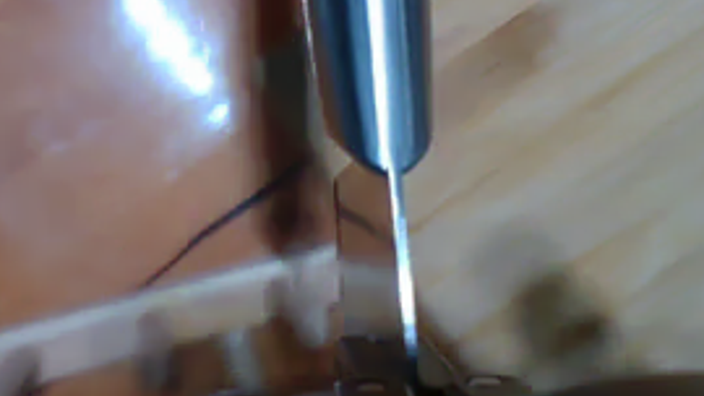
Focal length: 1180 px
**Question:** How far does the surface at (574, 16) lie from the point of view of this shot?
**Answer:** approximately 0.379 meters

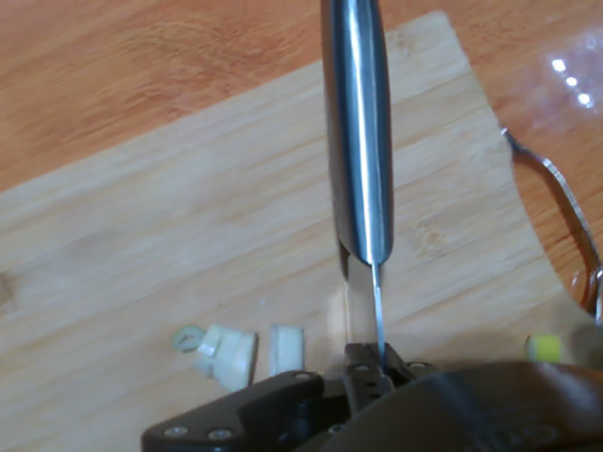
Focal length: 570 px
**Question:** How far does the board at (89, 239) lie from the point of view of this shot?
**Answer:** approximately 0.268 meters

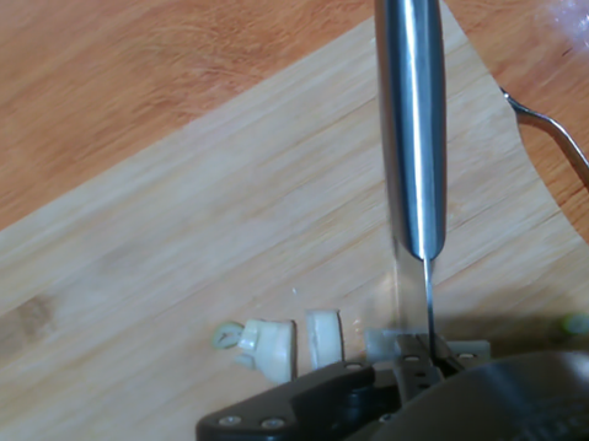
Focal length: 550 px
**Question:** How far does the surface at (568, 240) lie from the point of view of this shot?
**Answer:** approximately 0.265 meters

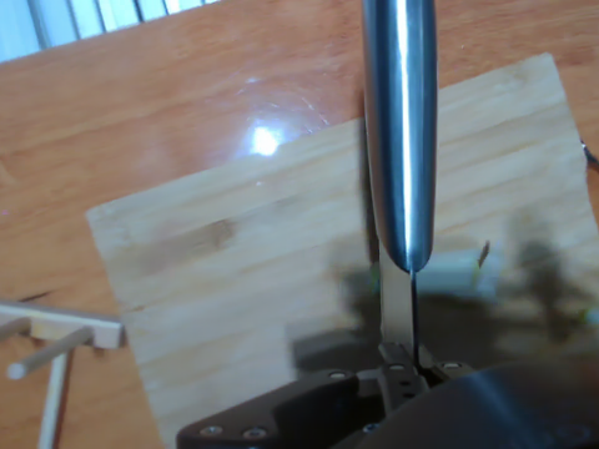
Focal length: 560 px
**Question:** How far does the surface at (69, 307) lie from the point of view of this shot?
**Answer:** approximately 0.403 meters

